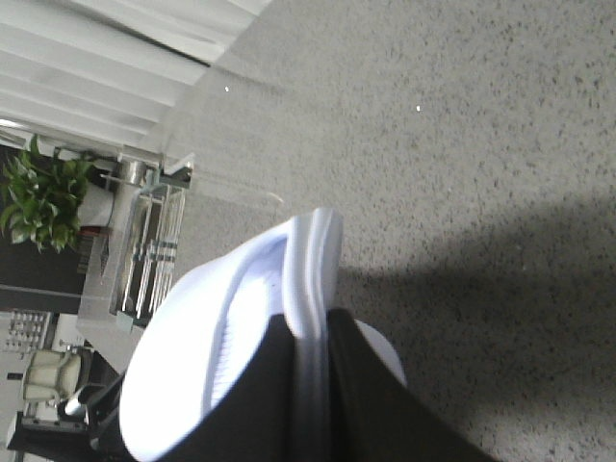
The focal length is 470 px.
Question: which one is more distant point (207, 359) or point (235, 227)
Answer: Point (235, 227)

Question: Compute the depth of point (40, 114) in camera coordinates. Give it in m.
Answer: 1.262 metres

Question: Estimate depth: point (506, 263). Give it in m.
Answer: 0.265 metres

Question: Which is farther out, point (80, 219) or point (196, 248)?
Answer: Point (80, 219)

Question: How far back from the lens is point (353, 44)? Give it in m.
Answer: 0.467 metres

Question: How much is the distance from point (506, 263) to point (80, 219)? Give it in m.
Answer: 1.518 metres

